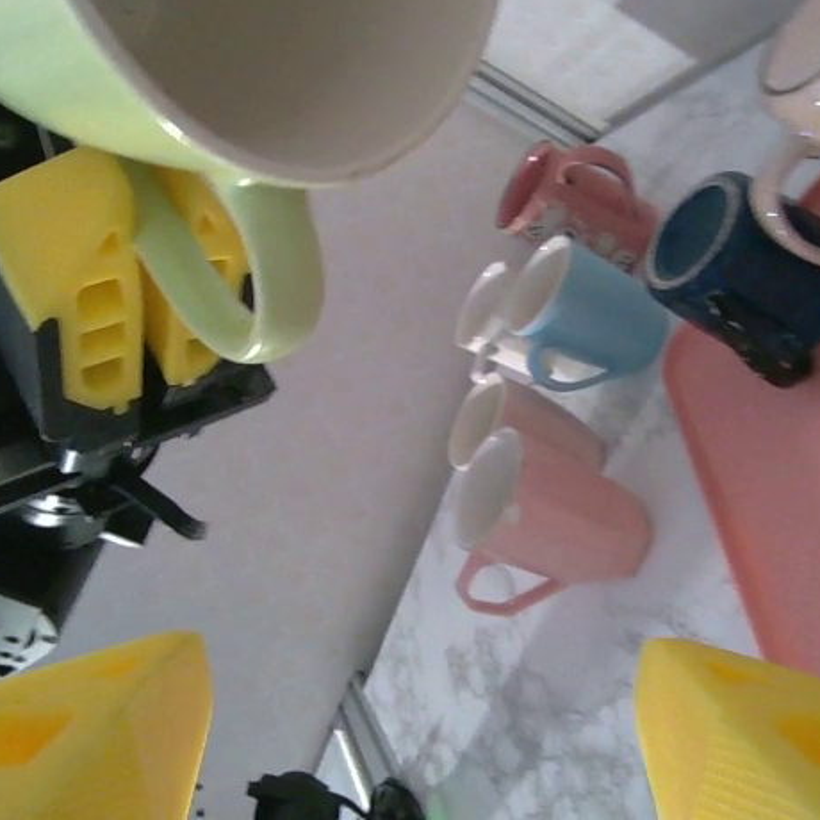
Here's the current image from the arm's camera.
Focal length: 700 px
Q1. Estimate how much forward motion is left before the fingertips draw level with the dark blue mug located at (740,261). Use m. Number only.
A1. 0.297

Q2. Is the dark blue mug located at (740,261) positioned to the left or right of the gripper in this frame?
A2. right

